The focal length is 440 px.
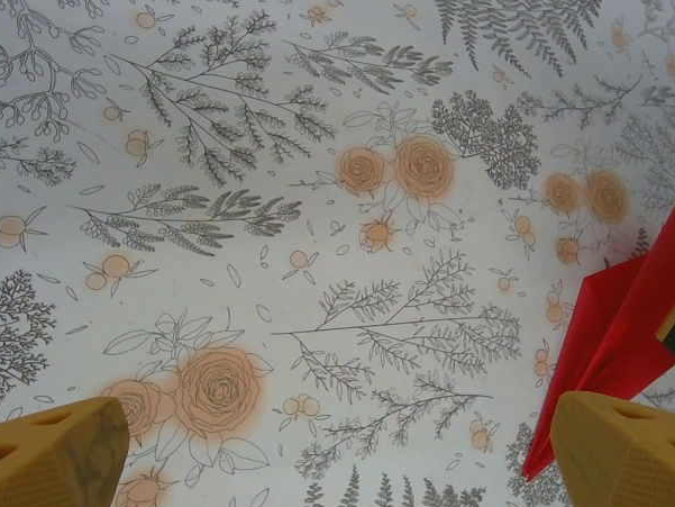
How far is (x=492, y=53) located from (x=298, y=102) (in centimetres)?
14.7

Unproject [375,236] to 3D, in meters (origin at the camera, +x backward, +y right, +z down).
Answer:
(-0.255, 0.022, -0.010)

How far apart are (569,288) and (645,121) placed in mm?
155

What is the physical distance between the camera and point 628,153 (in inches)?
13.01

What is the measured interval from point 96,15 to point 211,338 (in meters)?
0.17

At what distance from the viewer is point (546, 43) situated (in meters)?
0.32

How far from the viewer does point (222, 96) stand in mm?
237

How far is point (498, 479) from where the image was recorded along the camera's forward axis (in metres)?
0.26

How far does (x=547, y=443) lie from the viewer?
0.27 m

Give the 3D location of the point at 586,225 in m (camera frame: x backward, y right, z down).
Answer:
(-0.308, 0.173, -0.020)

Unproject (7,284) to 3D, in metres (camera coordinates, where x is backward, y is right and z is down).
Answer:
(-0.194, -0.148, 0.014)

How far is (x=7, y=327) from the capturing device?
0.630 feet

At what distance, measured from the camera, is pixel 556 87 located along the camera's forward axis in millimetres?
316

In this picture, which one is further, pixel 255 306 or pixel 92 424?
pixel 255 306

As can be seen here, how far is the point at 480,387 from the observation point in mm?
264

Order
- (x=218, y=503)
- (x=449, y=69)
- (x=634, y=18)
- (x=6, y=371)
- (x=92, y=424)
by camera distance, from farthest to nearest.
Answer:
(x=634, y=18), (x=449, y=69), (x=218, y=503), (x=6, y=371), (x=92, y=424)

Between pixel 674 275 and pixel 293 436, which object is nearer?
pixel 293 436

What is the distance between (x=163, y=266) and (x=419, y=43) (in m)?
0.21

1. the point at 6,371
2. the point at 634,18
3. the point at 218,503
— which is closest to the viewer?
the point at 6,371

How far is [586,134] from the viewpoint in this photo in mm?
319

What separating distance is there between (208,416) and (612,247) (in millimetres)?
288

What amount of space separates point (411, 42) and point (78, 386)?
269mm

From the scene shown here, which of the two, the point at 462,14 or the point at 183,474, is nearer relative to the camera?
the point at 183,474
